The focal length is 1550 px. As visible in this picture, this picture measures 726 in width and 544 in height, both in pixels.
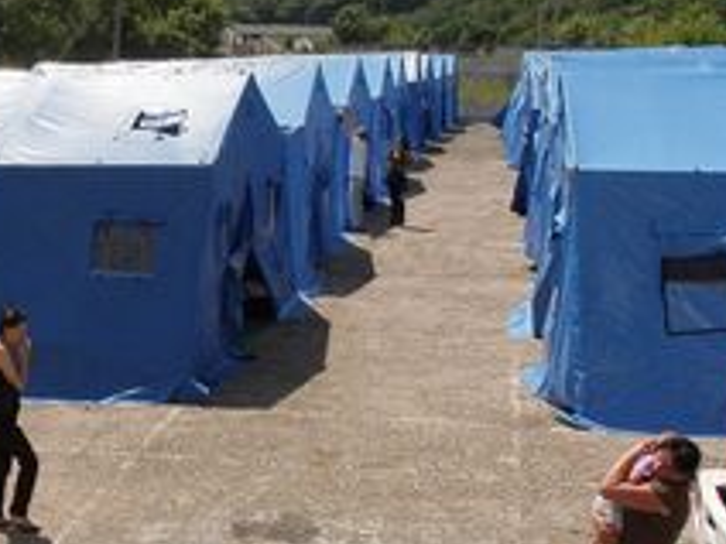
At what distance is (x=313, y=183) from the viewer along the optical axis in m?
24.2

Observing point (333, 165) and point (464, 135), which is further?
point (464, 135)

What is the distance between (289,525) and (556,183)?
763 centimetres

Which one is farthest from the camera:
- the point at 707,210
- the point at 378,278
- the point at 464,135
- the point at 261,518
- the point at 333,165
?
the point at 464,135

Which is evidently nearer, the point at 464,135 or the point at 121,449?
the point at 121,449

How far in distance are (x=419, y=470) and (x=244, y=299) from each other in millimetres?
6330

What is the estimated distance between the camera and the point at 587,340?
14.9 metres

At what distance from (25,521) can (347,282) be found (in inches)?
480

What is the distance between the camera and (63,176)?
16326 mm

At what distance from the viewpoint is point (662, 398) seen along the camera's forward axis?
14.7 meters

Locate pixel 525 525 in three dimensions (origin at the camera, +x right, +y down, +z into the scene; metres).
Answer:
(1.21, 1.90, 11.65)

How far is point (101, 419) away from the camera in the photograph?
14.8 m

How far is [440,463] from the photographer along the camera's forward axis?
1328cm

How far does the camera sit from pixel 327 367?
17.1 metres

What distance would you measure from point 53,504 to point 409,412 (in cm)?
427

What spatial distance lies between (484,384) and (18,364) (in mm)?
6350

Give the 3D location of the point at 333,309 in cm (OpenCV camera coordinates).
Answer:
(-40, 51, 2078)

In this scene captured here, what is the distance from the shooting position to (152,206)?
53.2ft

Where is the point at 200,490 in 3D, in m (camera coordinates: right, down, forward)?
(-1.31, 1.77, 12.40)

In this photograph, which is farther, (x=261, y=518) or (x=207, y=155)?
(x=207, y=155)

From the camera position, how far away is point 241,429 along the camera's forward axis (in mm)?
14465

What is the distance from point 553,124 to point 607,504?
14.7m

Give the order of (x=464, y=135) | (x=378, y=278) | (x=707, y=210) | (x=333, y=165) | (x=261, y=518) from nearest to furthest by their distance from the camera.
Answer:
(x=261, y=518), (x=707, y=210), (x=378, y=278), (x=333, y=165), (x=464, y=135)
